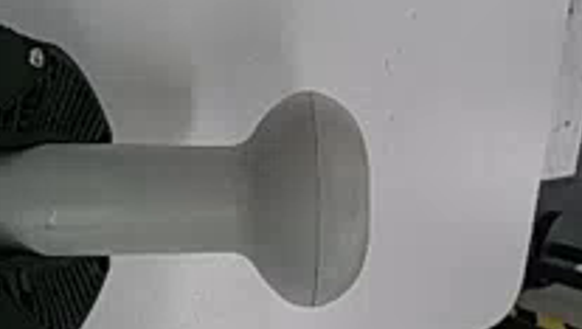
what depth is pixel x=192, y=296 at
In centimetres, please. About 27.4 cm.
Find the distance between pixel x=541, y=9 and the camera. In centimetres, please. It's about 44.8 cm away.
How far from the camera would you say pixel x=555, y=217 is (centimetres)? I'd estimate 246.7 cm.
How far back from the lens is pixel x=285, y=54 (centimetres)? The camera is 28.5 cm from pixel x=285, y=54.
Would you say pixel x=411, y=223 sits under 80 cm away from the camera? Yes.
